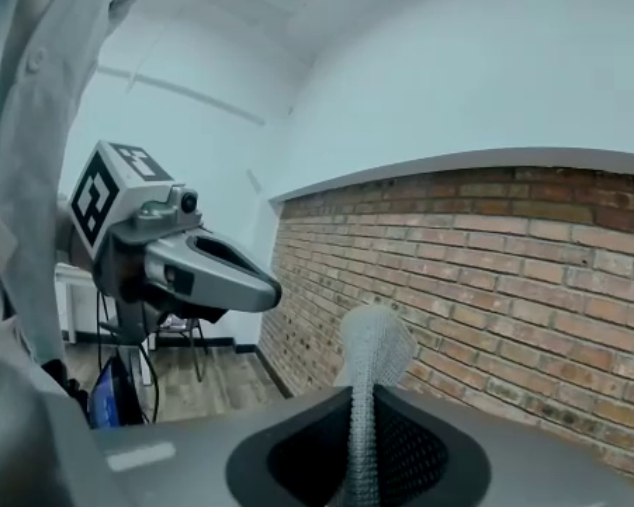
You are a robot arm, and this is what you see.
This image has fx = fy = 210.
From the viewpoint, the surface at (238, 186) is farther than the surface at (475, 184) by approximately 130.4 centimeters.
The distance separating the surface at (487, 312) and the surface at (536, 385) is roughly 25.0 centimeters.
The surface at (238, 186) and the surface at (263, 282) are 192.8 centimeters apart.
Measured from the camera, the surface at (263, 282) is 16.7 centimeters away.
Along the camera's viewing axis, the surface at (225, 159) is 181.4 centimeters out.
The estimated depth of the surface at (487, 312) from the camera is 46.0 centimeters.
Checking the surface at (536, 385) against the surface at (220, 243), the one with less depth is the surface at (220, 243).
